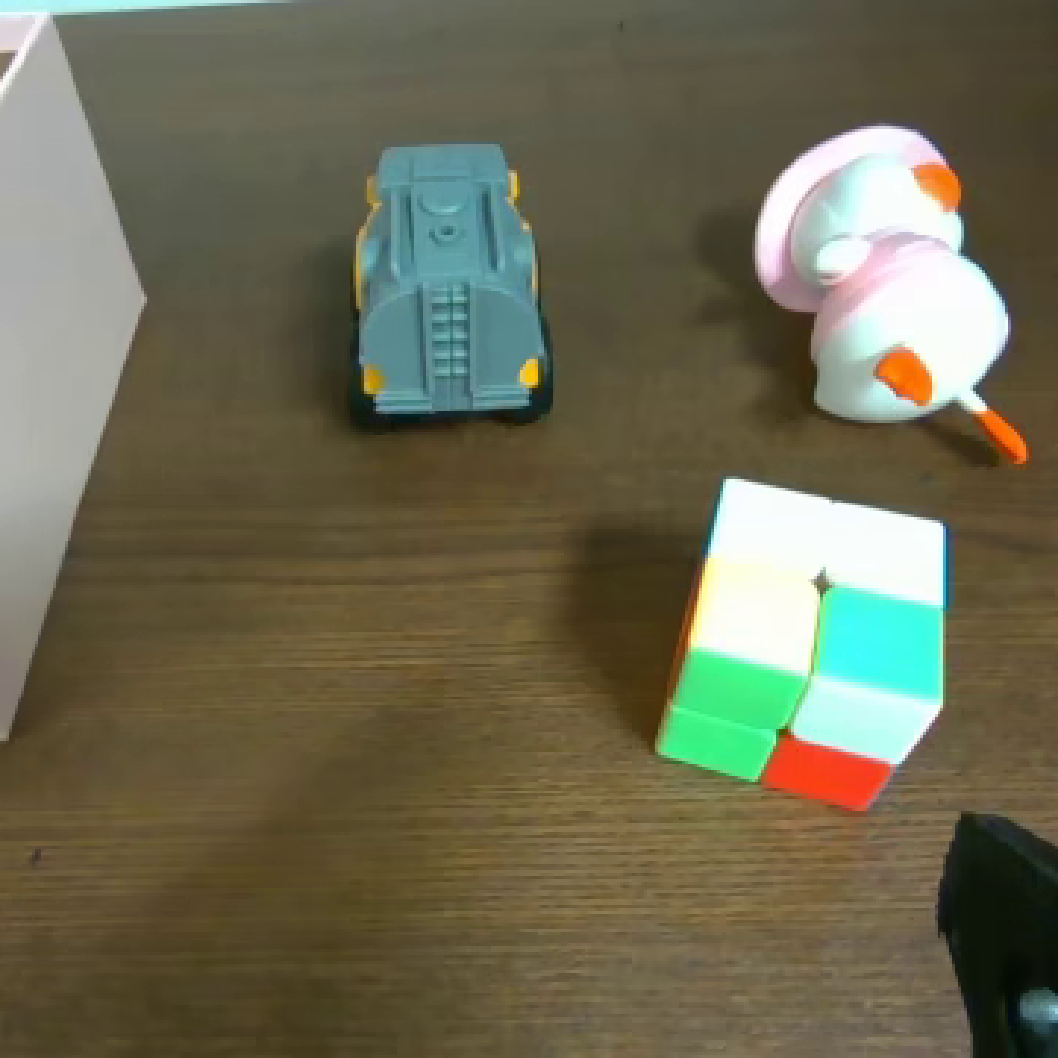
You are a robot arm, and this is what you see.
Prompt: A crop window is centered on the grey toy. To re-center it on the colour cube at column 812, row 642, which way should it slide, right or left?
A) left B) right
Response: B) right

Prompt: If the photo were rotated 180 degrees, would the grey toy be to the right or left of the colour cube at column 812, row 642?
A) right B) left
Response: A) right

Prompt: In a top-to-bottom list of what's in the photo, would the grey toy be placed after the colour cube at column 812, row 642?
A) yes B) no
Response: B) no

